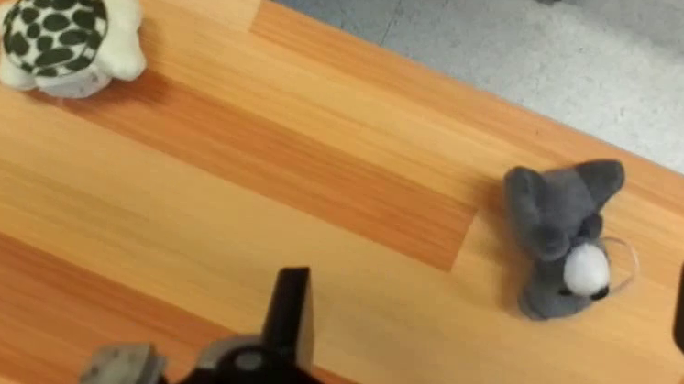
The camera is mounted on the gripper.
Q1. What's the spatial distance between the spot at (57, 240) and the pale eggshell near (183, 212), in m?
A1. No pale eggshell visible.

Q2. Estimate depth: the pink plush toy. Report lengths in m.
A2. Not in view.

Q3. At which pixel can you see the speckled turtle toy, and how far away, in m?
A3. (60, 24), 0.268 m

